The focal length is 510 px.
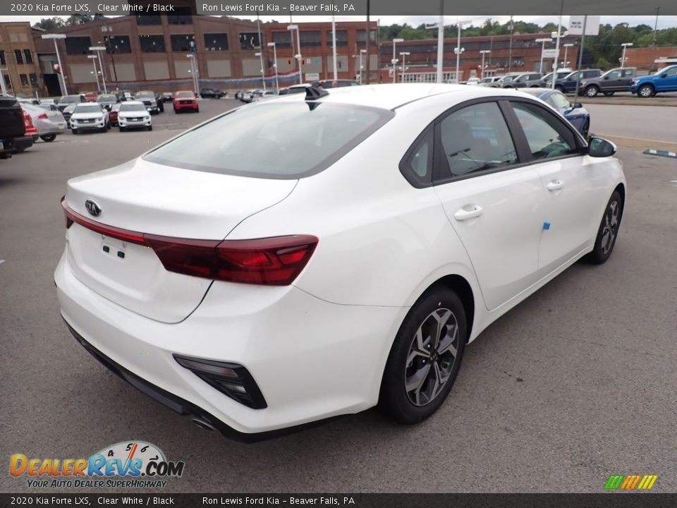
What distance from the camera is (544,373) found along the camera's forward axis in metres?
3.20

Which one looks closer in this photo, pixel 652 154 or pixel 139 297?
pixel 139 297

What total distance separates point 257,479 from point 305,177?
142cm

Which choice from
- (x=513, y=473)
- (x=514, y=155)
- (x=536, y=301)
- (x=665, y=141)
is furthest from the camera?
(x=665, y=141)

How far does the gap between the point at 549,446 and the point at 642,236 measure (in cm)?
438

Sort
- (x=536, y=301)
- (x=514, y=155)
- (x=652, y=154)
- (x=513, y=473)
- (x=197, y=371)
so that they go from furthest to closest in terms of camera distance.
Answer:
(x=652, y=154) → (x=536, y=301) → (x=514, y=155) → (x=513, y=473) → (x=197, y=371)

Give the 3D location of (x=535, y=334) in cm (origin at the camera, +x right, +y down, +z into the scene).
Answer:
(143, 58, 370)

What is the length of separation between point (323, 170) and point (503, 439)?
1635 mm

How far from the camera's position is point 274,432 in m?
2.08

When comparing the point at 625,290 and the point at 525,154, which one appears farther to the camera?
the point at 625,290

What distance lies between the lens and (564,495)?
2260 millimetres

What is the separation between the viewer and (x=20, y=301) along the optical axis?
175 inches

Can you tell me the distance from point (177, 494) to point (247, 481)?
315 millimetres

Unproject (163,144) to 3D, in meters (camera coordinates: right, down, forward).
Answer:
(-1.17, -0.73, 3.41)

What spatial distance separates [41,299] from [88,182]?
7.89 ft

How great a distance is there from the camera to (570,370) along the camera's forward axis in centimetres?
322

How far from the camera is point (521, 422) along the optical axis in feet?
8.98

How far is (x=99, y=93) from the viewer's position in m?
75.9

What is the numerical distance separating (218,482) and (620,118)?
866 inches

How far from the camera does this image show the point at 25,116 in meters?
11.9

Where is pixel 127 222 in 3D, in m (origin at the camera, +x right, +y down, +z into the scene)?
(-0.91, -0.13, 2.20)

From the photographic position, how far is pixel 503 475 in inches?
93.6

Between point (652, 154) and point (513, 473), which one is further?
point (652, 154)
